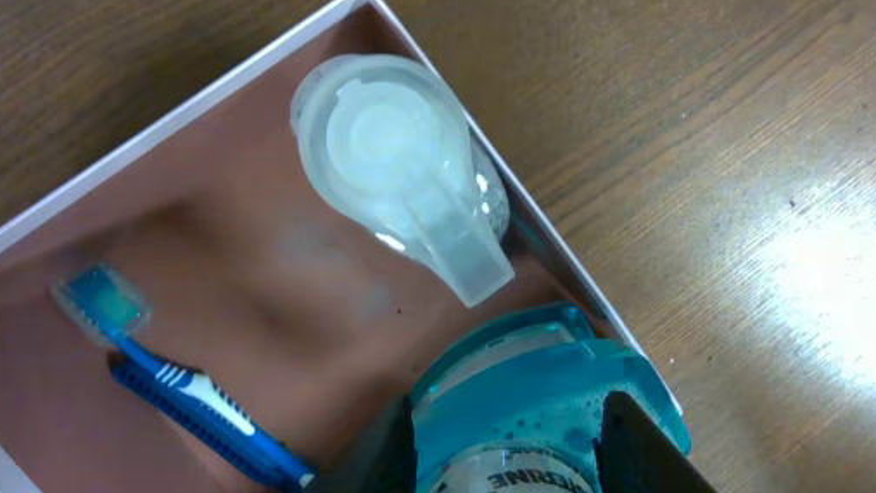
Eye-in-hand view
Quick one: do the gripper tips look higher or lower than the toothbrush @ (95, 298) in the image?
Lower
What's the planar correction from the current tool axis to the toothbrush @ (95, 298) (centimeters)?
Left: 18.8 centimeters, then down: 6.8 centimeters
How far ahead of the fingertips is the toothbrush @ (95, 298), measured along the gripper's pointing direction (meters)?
~0.139 meters
